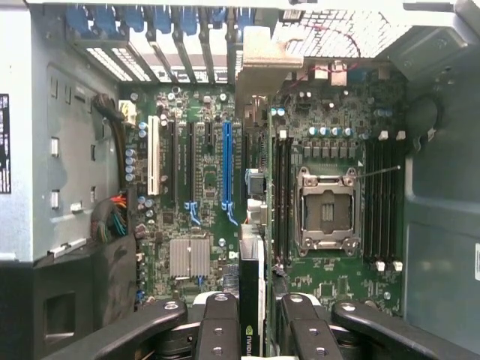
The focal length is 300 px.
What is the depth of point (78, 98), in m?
0.245
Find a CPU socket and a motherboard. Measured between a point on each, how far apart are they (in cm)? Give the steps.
CPU socket: at (325, 202), depth ≈ 33.8 cm
Motherboard: at (196, 157), depth ≈ 33.5 cm
Difference in the image plane ≈ 15.6 cm
Depth difference = 33.8 − 33.5 = 0.3 cm
Straight-line distance = √(difference in the image plane² + depth difference²) = √(15.6² + 0.3²) = 15.6 cm
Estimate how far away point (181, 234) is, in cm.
33.5
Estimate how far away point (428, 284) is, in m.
0.301
